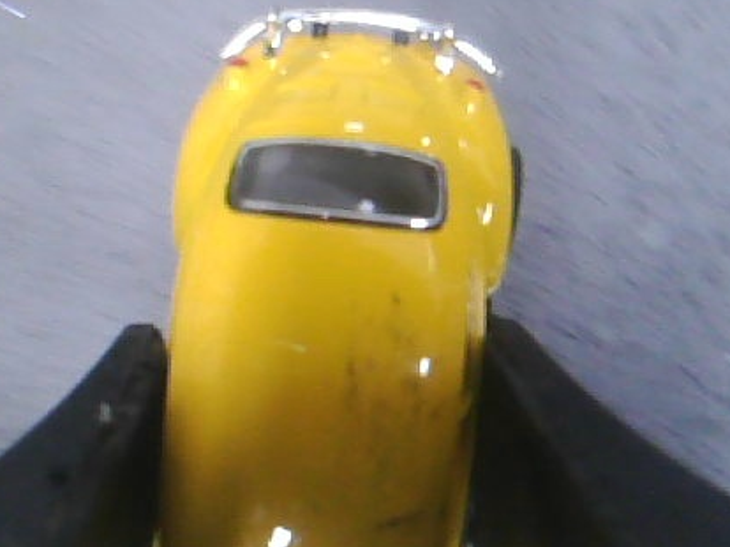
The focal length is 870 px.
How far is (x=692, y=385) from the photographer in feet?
0.78

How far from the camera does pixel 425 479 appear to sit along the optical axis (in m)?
0.10

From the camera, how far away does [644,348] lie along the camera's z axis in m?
0.24

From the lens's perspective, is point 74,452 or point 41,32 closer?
point 74,452

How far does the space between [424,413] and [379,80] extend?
41 mm

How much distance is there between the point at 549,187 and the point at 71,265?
0.16 m

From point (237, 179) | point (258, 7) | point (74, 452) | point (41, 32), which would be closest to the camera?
point (74, 452)

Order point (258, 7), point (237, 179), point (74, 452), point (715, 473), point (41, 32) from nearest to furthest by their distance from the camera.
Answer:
point (74, 452)
point (237, 179)
point (715, 473)
point (258, 7)
point (41, 32)

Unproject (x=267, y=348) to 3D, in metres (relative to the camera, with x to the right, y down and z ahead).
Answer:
(-0.011, 0.008, 0.096)

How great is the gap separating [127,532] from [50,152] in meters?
0.24

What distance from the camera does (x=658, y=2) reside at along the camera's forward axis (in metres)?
0.25

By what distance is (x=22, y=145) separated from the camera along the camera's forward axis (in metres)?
0.31

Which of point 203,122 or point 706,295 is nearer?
point 203,122

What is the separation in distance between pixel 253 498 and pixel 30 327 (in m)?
0.23

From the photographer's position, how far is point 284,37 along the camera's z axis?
11.8 centimetres

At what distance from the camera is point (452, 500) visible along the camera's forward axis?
0.332ft

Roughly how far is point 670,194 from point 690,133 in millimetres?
18

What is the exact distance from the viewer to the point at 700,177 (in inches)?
9.51

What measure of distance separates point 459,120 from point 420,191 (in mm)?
17

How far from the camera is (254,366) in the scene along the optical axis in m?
0.10

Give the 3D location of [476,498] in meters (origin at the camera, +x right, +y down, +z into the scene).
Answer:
(0.013, 0.027, 0.109)

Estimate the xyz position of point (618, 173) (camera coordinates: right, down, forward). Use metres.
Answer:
(0.071, -0.028, 0.248)

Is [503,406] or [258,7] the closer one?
[503,406]
